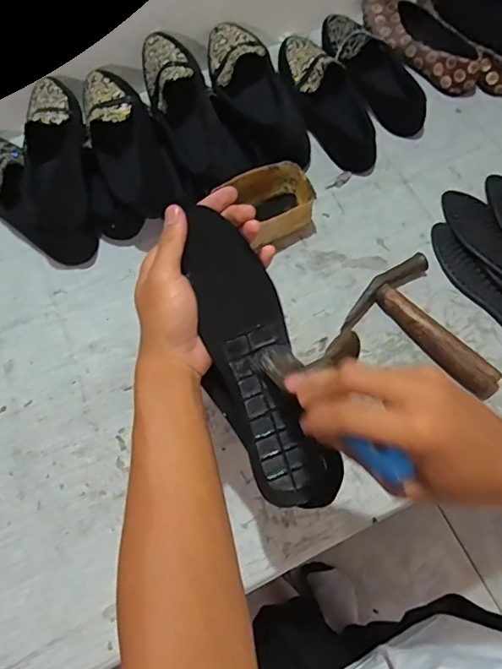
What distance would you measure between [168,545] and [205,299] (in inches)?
6.99

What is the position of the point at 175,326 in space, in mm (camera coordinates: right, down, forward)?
(-53, -6, 347)

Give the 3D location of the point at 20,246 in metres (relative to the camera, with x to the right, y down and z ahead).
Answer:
(-0.307, -0.118, 0.659)

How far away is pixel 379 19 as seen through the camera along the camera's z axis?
0.79 meters

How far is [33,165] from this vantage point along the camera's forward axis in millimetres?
608

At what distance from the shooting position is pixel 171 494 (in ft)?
0.99

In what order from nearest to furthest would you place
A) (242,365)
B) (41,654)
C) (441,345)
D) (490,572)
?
(242,365)
(41,654)
(441,345)
(490,572)

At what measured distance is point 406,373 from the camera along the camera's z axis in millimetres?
282

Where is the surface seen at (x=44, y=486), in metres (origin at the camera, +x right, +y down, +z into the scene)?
(-0.225, 0.166, 0.539)

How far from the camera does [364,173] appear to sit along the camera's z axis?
703 mm

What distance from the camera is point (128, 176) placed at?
0.61 m

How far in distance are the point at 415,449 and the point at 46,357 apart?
1.549 ft

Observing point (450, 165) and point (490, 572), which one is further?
point (490, 572)

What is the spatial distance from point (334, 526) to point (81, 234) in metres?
0.46

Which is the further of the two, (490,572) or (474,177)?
(490,572)

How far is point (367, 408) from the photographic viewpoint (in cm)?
28.4

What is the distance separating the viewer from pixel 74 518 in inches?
20.57

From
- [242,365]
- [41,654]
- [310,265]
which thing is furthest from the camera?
[310,265]

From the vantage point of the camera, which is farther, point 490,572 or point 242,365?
point 490,572

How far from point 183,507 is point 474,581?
1163 millimetres

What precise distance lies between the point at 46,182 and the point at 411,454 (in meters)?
0.53

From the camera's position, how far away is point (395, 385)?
0.28 metres

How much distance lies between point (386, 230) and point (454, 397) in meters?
0.43
